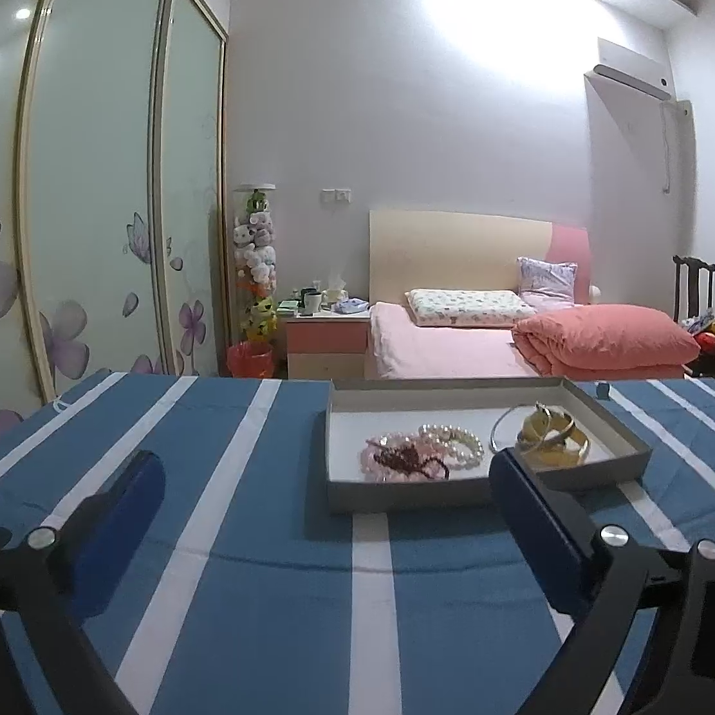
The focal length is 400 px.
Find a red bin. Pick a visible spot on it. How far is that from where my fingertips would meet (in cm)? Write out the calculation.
Where the fingertips would meet: pixel (328, 447), depth ≈ 13.1 cm
Red bin: pixel (251, 360), depth ≈ 205.7 cm
Ahead = object depth - fingertip depth = 205.7 - 13.1 = 192.6 cm
Right of the fingertips ≈ -40.9 cm
Down from the fingertips ≈ 4.9 cm
Straight-line distance = sqrt(ahead^2 + right^2 + down^2) = sqrt(192.6^2 + (-40.9)^2 + 4.9^2) = 197.0 cm
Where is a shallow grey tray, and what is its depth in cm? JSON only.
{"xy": [394, 495], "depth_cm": 29.2}
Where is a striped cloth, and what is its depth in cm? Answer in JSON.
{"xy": [266, 634], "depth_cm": 18.8}
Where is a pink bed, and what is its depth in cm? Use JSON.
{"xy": [491, 344], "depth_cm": 166.5}
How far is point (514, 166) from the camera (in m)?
2.11
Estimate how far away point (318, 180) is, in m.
2.22
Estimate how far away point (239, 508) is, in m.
0.30
